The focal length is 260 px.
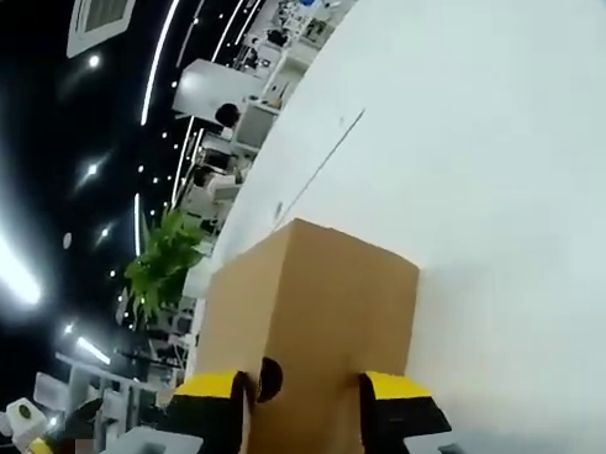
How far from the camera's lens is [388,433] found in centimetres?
5.7

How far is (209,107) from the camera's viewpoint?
513.0cm

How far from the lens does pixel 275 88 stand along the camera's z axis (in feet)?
9.317

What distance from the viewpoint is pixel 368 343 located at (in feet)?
0.383

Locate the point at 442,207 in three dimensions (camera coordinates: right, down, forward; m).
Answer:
(0.094, -0.015, 0.158)

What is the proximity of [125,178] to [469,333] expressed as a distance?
535.8 cm

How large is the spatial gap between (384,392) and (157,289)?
77.0 cm

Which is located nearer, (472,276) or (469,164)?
(472,276)

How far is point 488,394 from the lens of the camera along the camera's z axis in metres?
0.083

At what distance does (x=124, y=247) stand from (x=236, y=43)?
16.925ft

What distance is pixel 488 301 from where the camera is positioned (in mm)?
107

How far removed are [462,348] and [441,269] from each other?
0.168ft

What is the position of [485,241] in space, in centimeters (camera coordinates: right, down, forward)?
(10.3, 0.5, 12.0)

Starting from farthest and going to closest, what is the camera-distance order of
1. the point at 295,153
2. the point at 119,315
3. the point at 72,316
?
the point at 119,315 > the point at 72,316 > the point at 295,153

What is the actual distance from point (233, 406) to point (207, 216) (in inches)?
276.43

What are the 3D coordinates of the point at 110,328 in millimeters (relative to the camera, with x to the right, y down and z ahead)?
(-4017, 2001, 4007)

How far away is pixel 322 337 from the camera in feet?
0.348

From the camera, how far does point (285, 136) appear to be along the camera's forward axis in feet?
2.294

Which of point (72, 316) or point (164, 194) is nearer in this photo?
point (72, 316)

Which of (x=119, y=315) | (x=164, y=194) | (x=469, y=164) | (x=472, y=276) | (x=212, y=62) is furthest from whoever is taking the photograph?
(x=164, y=194)

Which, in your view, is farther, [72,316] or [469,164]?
[72,316]

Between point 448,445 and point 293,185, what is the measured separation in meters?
0.452

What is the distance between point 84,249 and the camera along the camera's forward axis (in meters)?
3.310
